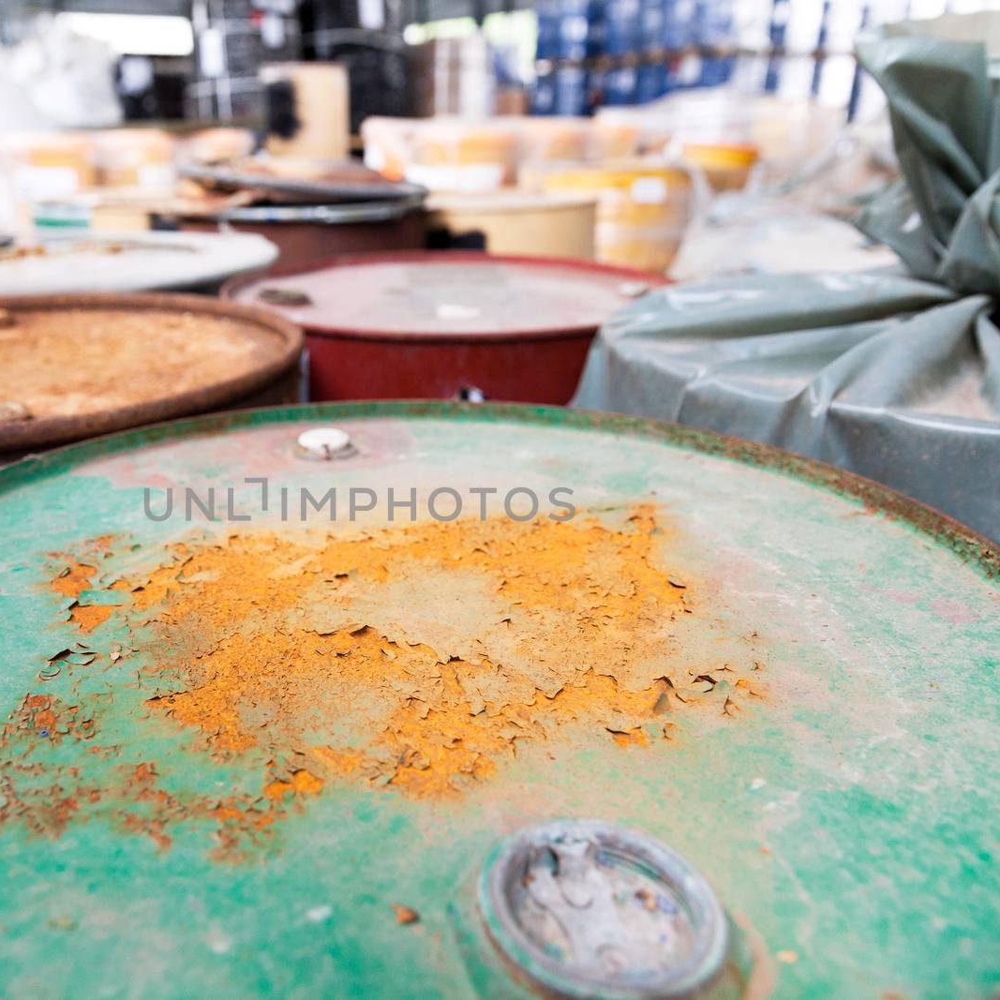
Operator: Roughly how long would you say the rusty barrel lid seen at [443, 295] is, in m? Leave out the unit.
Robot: 0.59
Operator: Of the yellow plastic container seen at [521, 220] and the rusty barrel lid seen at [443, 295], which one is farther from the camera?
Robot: yellow plastic container
